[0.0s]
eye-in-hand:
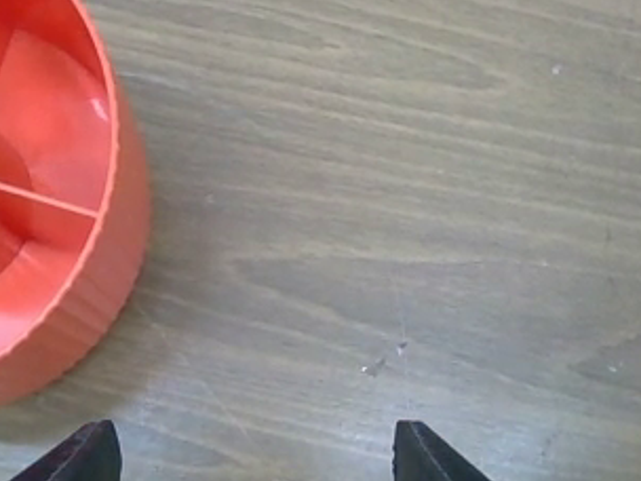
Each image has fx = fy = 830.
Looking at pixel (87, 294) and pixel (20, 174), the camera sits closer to pixel (87, 294).
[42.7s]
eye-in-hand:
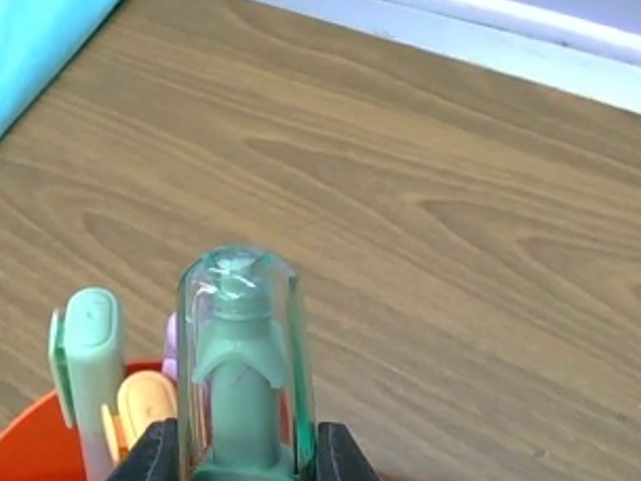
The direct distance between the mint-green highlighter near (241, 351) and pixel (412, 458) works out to 17 cm.
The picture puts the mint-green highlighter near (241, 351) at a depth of 15 cm.
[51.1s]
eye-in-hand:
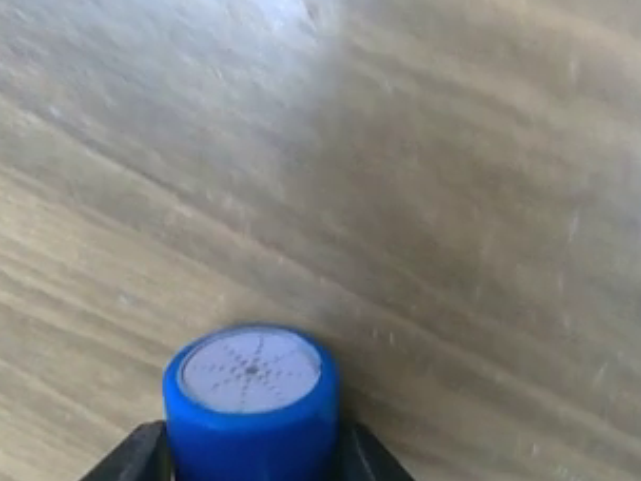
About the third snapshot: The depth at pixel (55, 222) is 14 cm.
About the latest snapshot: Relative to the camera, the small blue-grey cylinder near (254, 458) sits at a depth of 12 cm.
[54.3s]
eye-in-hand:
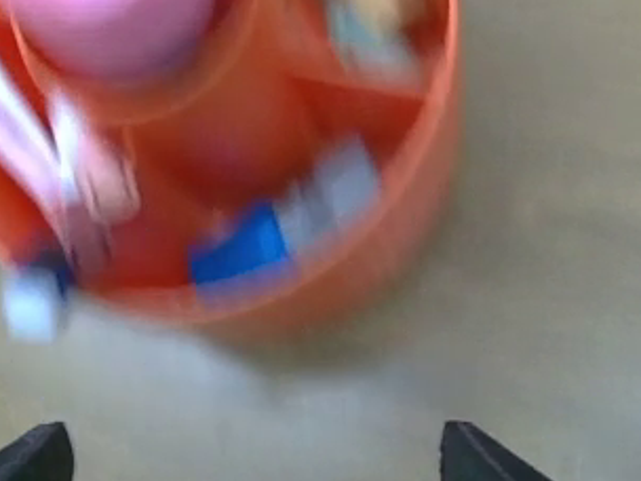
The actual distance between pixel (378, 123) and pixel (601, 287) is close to 10 cm.
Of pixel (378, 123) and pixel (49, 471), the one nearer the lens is pixel (49, 471).
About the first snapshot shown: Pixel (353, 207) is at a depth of 33 cm.
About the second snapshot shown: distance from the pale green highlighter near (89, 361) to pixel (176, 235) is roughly 19 cm
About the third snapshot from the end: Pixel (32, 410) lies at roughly 25 cm from the camera.
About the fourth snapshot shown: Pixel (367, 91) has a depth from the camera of 22 cm.
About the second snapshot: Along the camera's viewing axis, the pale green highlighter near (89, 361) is 20 cm out.
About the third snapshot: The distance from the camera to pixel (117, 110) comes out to 13 cm.
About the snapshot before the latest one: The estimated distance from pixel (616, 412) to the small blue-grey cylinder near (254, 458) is 6 cm.
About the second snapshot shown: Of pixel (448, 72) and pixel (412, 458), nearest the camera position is pixel (412, 458).
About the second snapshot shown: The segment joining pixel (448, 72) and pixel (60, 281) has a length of 21 cm.
